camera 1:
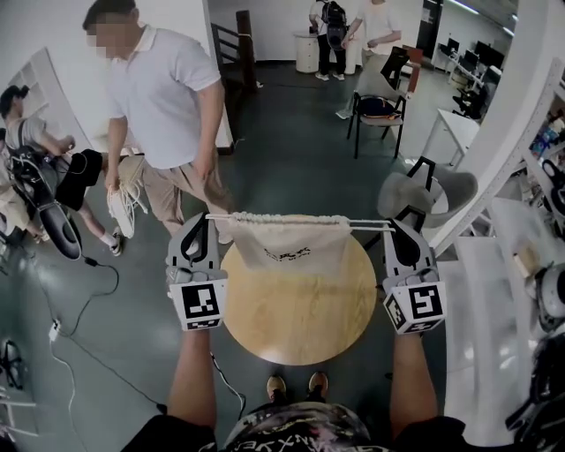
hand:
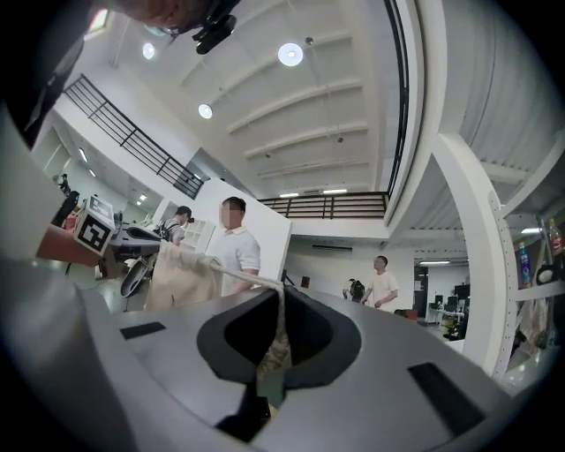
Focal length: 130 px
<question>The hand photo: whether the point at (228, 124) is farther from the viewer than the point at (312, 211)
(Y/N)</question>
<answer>Y.</answer>
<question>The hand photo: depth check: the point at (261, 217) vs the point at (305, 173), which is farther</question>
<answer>point at (305, 173)</answer>
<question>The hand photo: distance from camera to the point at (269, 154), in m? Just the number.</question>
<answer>5.60</answer>
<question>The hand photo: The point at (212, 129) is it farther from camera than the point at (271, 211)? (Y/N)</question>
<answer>Y.</answer>
